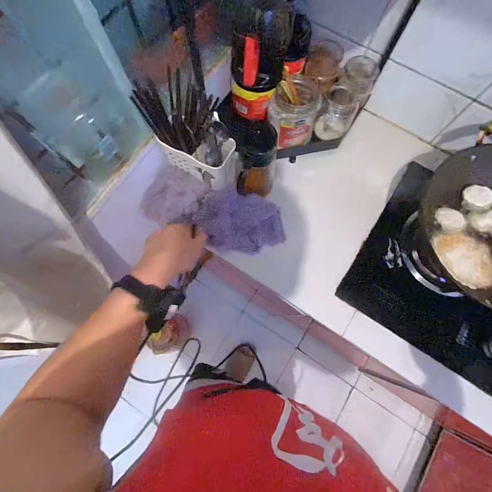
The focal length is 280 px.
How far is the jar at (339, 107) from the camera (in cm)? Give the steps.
Endpoints: (348, 84), (325, 140)
True size ≈ 14.0 cm
Size in pixels = sqrt((348 - 325)^2 + (140 - 84)^2) = 61 px
Depth = focal length * true size / size in pixels = 280 * 14.0 / 61 = 64.3 cm
